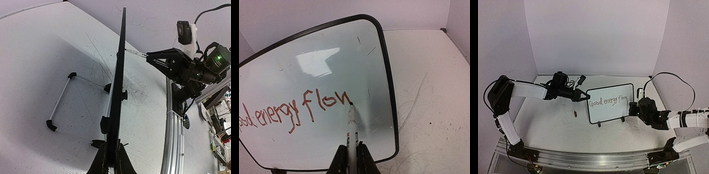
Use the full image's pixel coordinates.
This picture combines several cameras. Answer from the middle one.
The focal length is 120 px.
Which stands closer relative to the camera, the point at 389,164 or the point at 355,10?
the point at 389,164

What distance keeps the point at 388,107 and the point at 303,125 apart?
112mm

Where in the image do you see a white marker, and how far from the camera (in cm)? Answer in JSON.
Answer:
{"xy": [352, 125], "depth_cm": 11.3}

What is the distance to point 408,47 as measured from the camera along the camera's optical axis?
373 millimetres

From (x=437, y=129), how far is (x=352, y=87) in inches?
7.98

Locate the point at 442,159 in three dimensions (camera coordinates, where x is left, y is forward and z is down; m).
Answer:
(-0.169, 0.162, 0.134)

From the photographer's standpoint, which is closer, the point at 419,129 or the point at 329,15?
the point at 419,129

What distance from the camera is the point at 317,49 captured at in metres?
0.122

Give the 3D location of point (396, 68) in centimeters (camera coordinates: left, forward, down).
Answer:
(-12.3, 32.7, -5.3)

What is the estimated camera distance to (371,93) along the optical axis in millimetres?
137

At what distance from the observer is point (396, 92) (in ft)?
0.918

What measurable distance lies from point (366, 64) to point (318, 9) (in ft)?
1.606

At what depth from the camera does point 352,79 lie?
133mm

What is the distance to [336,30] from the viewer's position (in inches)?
4.58

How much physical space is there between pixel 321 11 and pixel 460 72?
1.888 feet

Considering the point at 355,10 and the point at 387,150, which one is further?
the point at 355,10

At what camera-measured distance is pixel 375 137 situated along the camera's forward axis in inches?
6.16

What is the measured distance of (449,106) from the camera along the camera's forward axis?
0.221m
